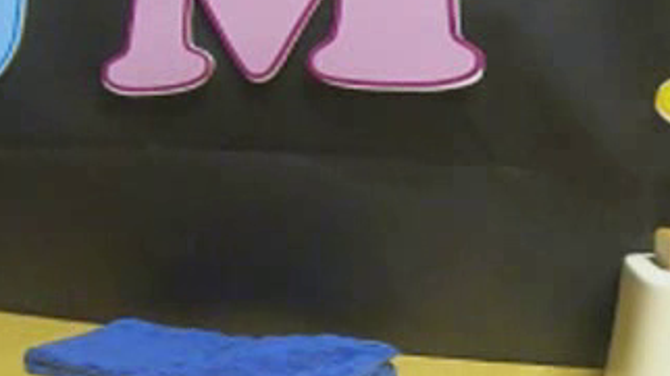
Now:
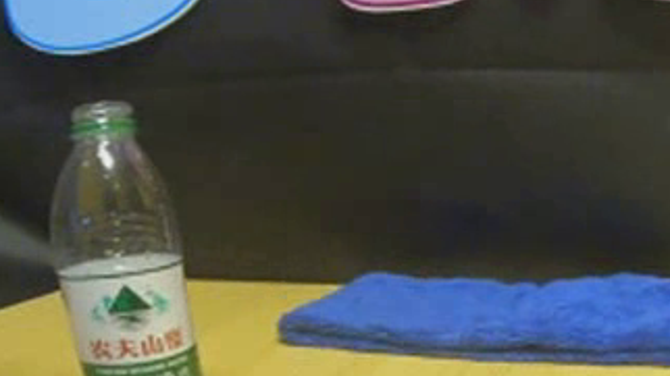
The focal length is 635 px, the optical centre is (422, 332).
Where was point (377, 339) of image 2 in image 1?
[90, 375]
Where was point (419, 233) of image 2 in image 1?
[153, 289]
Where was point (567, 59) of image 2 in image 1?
[276, 142]
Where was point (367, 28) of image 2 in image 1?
[122, 107]
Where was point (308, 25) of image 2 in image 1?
[80, 102]
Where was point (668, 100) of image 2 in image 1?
[360, 178]
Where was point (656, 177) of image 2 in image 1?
[346, 248]
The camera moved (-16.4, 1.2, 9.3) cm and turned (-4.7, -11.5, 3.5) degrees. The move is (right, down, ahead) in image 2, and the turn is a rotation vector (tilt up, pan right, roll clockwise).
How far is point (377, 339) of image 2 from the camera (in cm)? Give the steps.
Match in image 1: (90, 375)
Lens distortion: too large to triangulate
Depth ≈ 47.3 cm
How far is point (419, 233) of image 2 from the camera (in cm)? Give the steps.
Match in image 1: (153, 289)
Lens distortion: too large to triangulate
Depth ≈ 60.3 cm
